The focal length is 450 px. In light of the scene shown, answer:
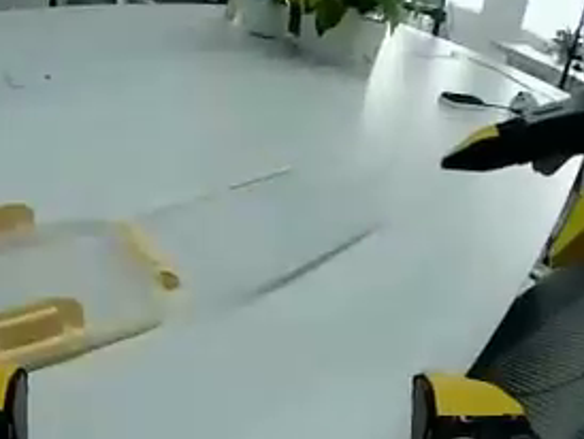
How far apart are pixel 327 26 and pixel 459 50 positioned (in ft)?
3.48

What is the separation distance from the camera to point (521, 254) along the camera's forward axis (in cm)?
40.8

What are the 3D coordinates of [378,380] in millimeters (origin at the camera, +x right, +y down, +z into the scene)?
(53, 95, 253)

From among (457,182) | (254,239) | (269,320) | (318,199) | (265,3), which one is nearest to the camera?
(269,320)

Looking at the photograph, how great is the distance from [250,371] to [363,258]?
14.6 cm

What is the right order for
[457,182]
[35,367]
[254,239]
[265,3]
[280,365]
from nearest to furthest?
1. [35,367]
2. [280,365]
3. [254,239]
4. [457,182]
5. [265,3]

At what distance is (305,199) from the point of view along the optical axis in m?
0.41

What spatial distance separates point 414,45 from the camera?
139.9 centimetres

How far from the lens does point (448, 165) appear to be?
29.7 centimetres

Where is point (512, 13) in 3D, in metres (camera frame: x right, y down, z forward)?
(2.694, -2.284, 4.474)

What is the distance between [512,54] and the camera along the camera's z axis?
3.18 meters

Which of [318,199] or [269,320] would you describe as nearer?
[269,320]

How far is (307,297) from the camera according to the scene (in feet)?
0.99

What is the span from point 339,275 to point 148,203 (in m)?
0.16

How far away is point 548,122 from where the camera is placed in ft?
0.89

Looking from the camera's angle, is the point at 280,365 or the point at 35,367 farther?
the point at 280,365

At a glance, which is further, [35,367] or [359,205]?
[359,205]

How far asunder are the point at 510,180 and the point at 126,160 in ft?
1.58

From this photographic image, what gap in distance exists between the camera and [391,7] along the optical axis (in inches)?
32.19

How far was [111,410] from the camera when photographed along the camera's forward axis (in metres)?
0.20

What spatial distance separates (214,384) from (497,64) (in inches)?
67.07

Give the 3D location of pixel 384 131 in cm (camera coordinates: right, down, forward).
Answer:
(13.0, -11.9, 61.0)
